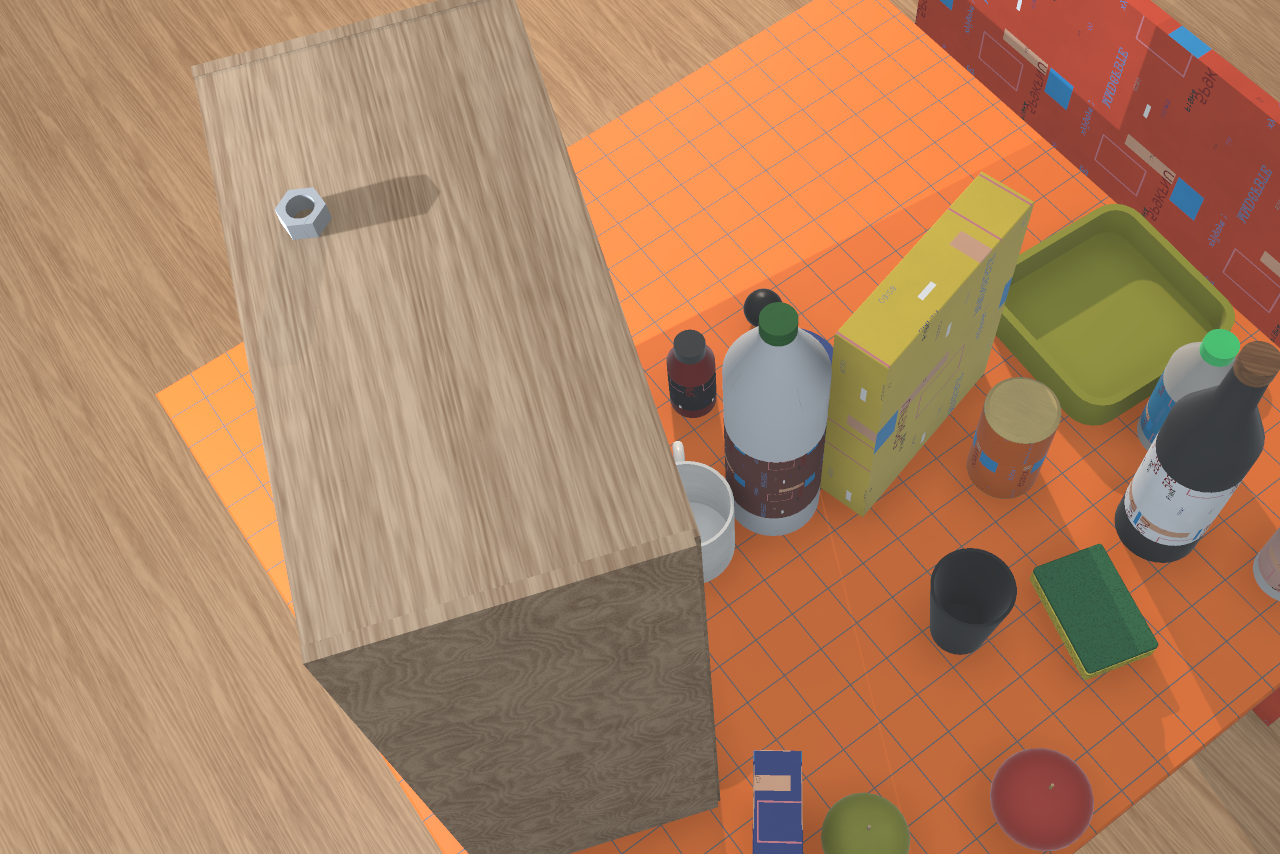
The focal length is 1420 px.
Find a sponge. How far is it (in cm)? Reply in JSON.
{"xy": [1093, 611], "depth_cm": 124.4}
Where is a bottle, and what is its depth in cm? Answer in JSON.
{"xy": [1197, 460], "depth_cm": 112.3}
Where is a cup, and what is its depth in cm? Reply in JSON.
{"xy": [969, 599], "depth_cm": 126.5}
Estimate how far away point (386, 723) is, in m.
0.80
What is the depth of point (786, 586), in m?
1.30
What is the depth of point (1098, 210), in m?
1.42
